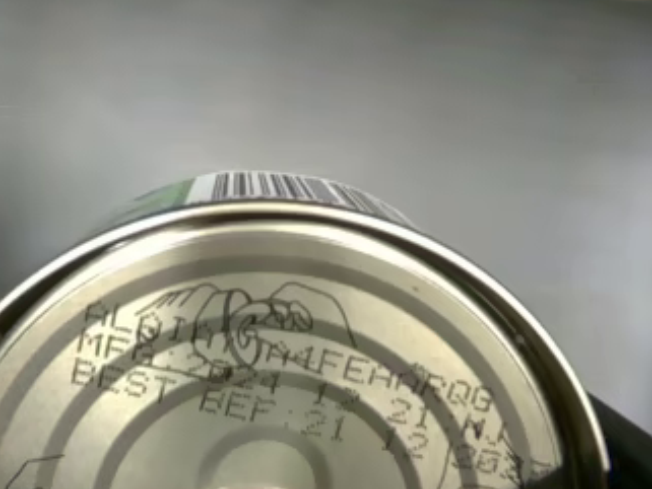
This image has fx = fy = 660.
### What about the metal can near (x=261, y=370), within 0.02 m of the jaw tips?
No

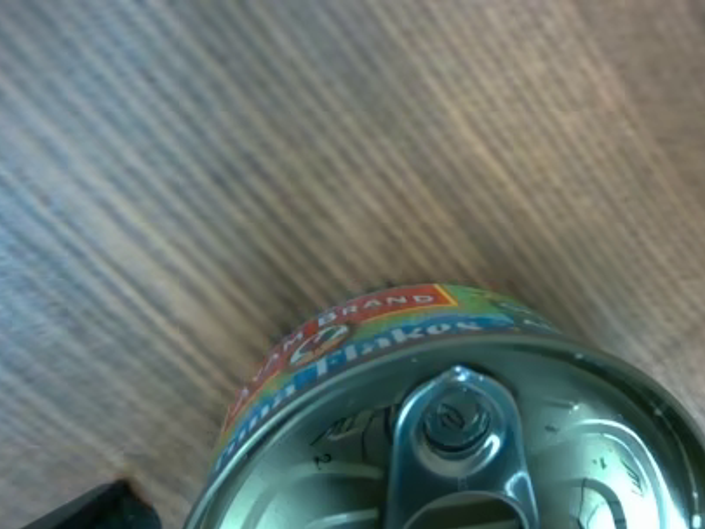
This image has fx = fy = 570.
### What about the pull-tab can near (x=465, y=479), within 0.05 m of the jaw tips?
Yes

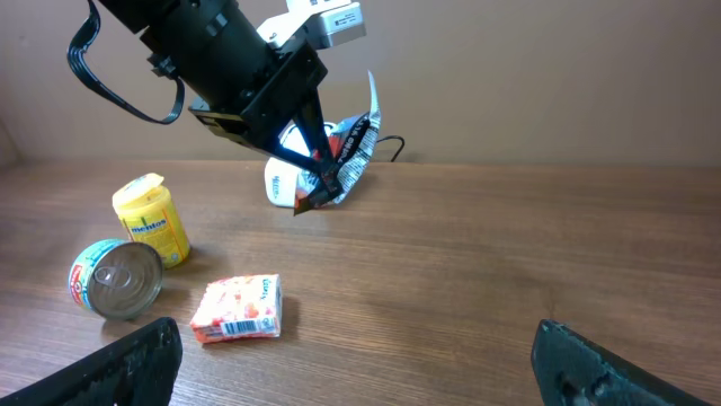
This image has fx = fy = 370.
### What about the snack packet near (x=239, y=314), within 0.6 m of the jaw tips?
Yes

